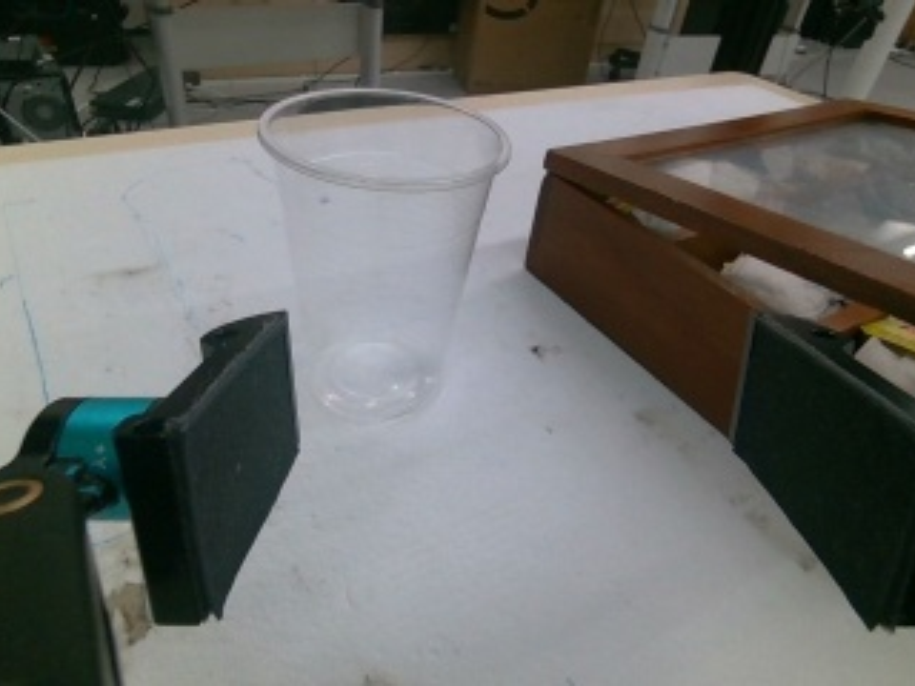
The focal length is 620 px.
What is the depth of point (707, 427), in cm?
23.5
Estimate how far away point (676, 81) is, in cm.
62.4
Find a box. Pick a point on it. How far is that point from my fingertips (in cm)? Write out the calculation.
Where the fingertips would meet: pixel (513, 384), depth: about 11.4 cm
Box: pixel (524, 38), depth: about 261.5 cm
Forward = object depth - fingertip depth = 261.5 - 11.4 = 250.1 cm
Right of the fingertips: about 25.9 cm
Down from the fingertips: about -129.6 cm
Straight-line distance = sqrt(forward^2 + right^2 + down^2) = sqrt(250.1^2 + 25.9^2 + (-129.6)^2) = 282.9 cm
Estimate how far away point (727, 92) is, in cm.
60.4
